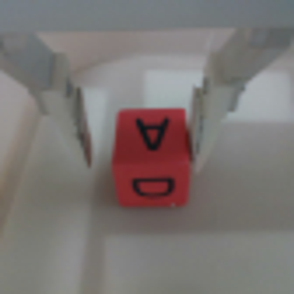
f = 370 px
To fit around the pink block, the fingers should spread 3 cm.
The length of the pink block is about 5 cm.
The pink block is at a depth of 17 cm.
